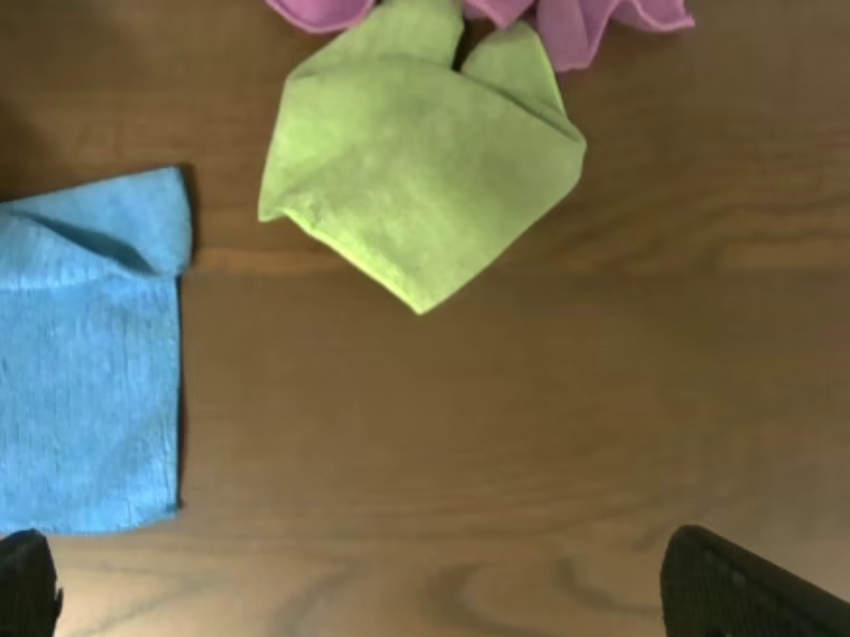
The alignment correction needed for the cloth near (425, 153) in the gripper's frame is 4.3 cm right and 2.1 cm up.
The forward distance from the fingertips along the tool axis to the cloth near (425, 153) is 31.1 cm.
